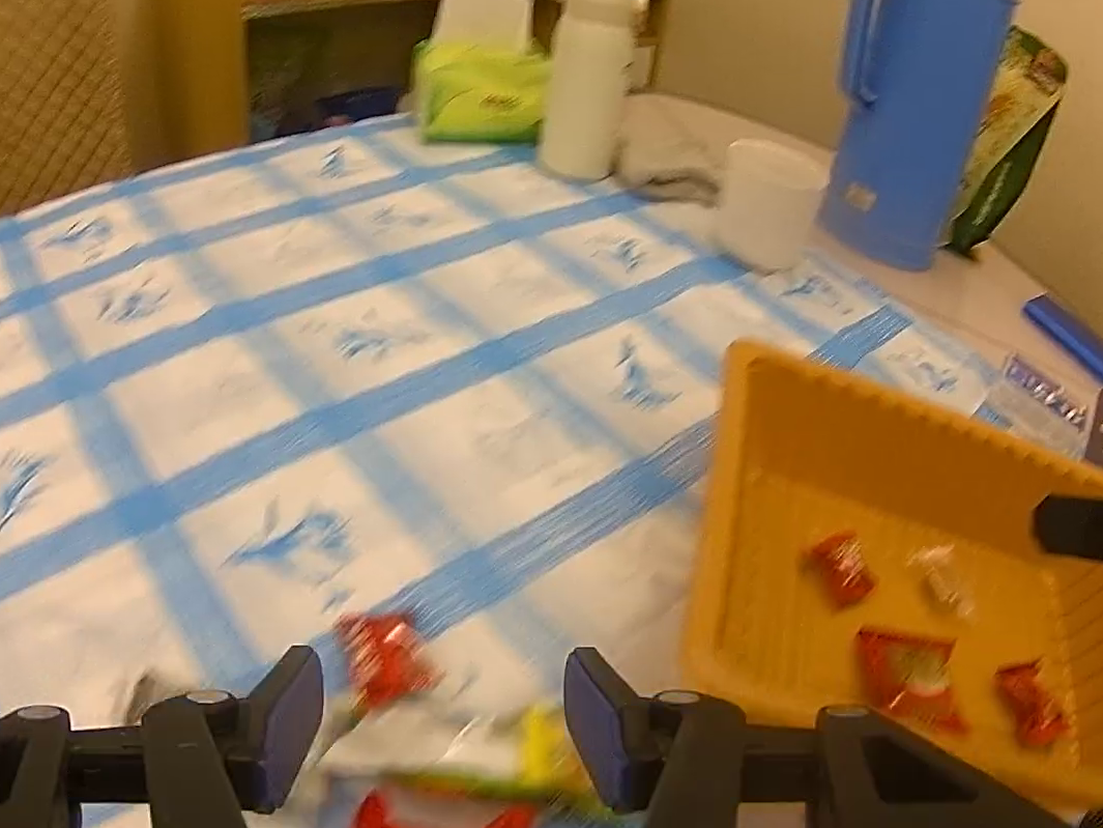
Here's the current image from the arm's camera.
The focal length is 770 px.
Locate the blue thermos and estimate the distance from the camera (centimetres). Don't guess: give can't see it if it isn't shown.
(922,79), 50.0 cm
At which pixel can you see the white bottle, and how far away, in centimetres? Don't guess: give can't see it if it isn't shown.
(585,79), 58.1 cm
